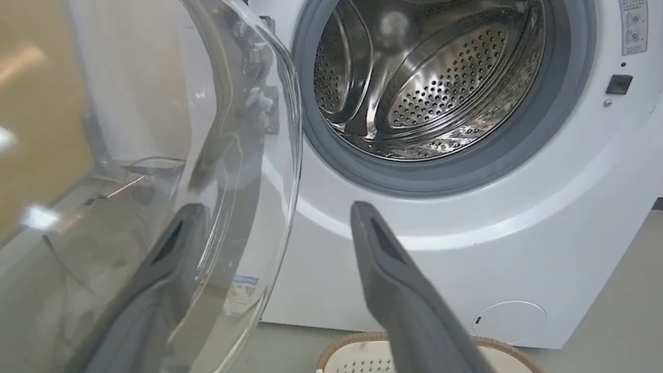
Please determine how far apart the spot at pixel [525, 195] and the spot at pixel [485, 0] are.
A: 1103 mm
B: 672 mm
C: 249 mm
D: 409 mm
D
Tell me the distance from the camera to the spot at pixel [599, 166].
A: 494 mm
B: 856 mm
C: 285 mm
A
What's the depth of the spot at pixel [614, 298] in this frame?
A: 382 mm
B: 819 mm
B
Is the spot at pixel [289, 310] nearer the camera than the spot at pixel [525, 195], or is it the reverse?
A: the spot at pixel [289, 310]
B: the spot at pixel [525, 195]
B
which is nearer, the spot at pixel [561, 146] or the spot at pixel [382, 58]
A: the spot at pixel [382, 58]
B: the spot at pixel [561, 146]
B
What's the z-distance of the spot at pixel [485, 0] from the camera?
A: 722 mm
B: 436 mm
A
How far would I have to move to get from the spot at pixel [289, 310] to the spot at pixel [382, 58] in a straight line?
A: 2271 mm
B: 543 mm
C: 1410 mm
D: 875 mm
B
